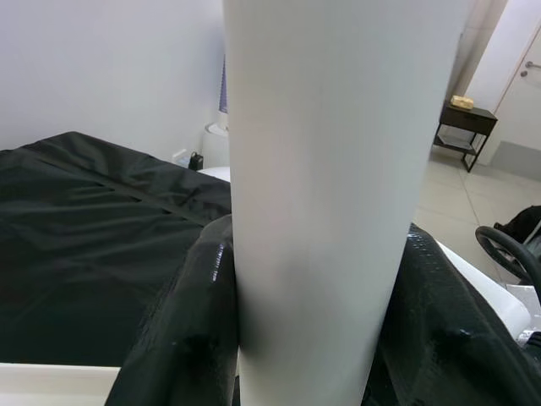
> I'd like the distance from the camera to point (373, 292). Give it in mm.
62 millimeters
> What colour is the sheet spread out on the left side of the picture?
The sheet is black.
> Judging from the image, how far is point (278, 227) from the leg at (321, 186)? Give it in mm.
10 millimeters
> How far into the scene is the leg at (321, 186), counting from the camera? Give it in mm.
54 millimeters
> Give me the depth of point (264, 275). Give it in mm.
61 millimeters
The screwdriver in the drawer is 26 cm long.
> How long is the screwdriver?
The screwdriver is 26 cm long.
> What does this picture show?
A black gripper holds a smooth white object up close in a room with a tiled floor, a dark sheet spread out on the left and a small table in the background.
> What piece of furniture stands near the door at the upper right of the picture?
A small dark side table
